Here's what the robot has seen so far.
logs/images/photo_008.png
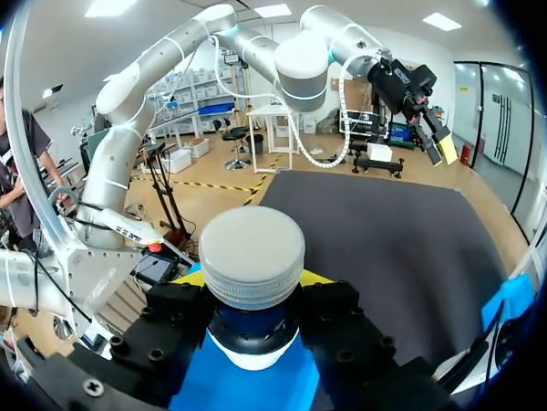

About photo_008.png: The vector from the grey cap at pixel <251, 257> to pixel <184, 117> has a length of three hundred twenty-six centimetres.
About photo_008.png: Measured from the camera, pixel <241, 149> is two hundred eighty-five centimetres away.
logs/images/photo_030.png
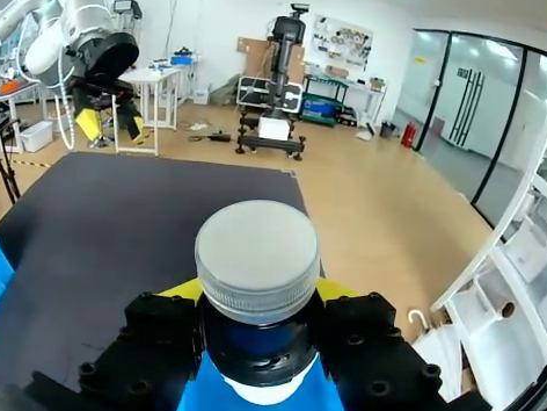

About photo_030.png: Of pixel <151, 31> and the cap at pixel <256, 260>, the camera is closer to the cap at pixel <256, 260>.
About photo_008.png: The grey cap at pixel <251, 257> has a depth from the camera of six centimetres.
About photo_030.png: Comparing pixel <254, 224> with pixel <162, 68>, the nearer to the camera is pixel <254, 224>.
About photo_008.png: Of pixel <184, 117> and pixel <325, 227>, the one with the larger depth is pixel <184, 117>.
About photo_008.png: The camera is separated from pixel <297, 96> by thirty-four centimetres.
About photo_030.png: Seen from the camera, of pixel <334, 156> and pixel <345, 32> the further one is pixel <345, 32>.
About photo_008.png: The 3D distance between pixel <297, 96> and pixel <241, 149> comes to two hundred sixty-six centimetres.
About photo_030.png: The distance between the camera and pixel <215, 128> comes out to two hundred eighty-one centimetres.
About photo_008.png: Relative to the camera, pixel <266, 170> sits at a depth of two hundred twenty-six centimetres.
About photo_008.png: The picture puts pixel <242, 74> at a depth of three hundred twenty-seven centimetres.
